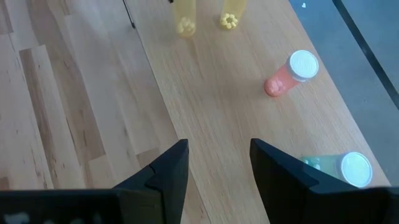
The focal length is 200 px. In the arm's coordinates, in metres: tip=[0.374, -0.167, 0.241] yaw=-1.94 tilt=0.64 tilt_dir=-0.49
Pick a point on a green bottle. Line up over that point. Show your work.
Green bottle: at (339, 167)
Spot straight below the gripper: (204, 157)
Offset right in the picture ≈ 0.101 m
Offset up in the picture ≈ -0.010 m
Picture right, in the arm's axes = (cos(yaw), sin(yaw)) = (cos(-1.94), sin(-1.94)) = (-0.361, -0.933)
Picture up, in the arm's axes = (-sin(yaw), cos(yaw)) = (0.933, -0.361)
Move = offset right * picture right + offset up * picture up = 0.101 * (-0.361, -0.933) + (-0.010) * (0.933, -0.361) = (-0.046, -0.091) m
Goal = tip + move = (0.374, -0.167) + (-0.046, -0.091) = (0.328, -0.258) m
Length of the move = sqrt((-0.046)^2 + (-0.091)^2) = 0.102 m
Lined up before moving (within 0.02 m)? 0.102 >= 0.02, so no
